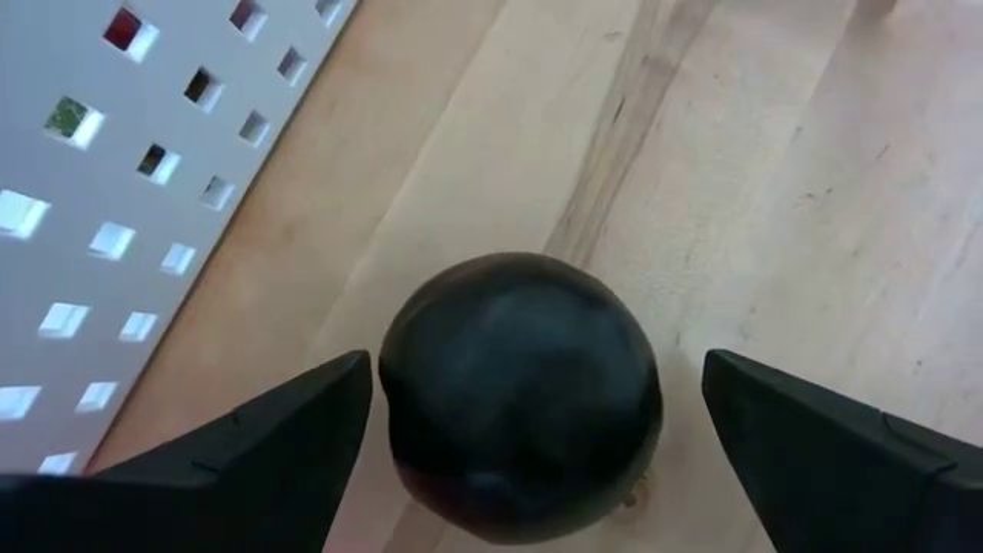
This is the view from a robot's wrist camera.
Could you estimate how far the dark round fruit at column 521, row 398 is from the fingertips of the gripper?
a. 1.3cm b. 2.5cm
b

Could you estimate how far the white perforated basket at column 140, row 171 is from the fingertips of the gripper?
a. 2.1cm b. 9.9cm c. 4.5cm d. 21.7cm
b

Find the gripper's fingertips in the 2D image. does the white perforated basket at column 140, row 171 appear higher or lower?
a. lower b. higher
b

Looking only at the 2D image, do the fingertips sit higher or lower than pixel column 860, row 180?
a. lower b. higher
a

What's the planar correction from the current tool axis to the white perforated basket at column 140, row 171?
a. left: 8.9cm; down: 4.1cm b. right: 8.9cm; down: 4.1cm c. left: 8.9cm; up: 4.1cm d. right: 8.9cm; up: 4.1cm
c

